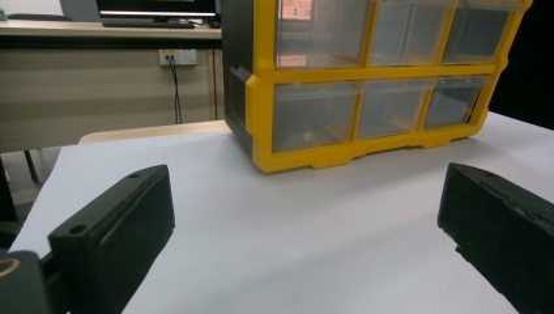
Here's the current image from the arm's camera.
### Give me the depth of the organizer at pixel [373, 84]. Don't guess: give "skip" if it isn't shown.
0.337 meters

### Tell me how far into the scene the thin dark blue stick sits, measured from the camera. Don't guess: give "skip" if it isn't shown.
skip

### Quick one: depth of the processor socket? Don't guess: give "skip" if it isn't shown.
skip

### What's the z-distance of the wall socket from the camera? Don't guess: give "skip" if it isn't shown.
1.299 meters

